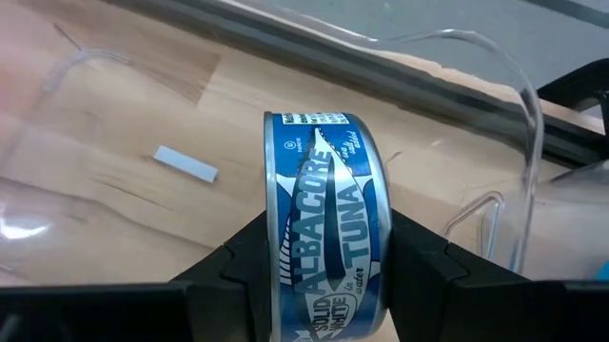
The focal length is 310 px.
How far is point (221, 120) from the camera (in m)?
0.202
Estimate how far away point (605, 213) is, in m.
0.162
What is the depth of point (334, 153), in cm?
8.9
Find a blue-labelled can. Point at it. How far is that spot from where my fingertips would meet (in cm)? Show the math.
Where the fingertips would meet: pixel (333, 221), depth ≈ 10.9 cm
Blue-labelled can: pixel (328, 214), depth ≈ 8.1 cm
Forward = object depth - fingertip depth = 8.1 - 10.9 = -2.8 cm
Right of the fingertips ≈ -0.4 cm
Down from the fingertips ≈ -0.7 cm
Total distance = sqrt(forward^2 + right^2 + down^2) = sqrt((-2.8)^2 + (-0.4)^2 + (-0.7)^2) = 2.9 cm
